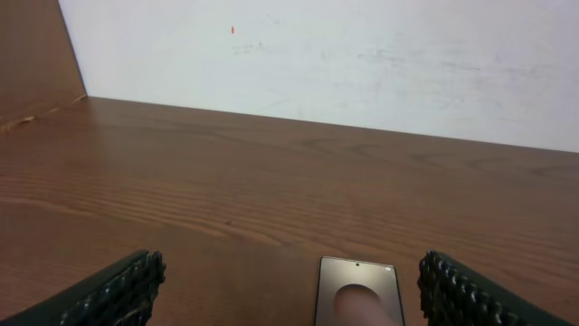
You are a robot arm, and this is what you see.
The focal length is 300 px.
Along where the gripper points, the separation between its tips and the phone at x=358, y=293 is 12.0 cm.
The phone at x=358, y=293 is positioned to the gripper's right.
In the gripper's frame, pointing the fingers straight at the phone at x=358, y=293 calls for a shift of 6.3 cm to the right and 15.6 cm down.
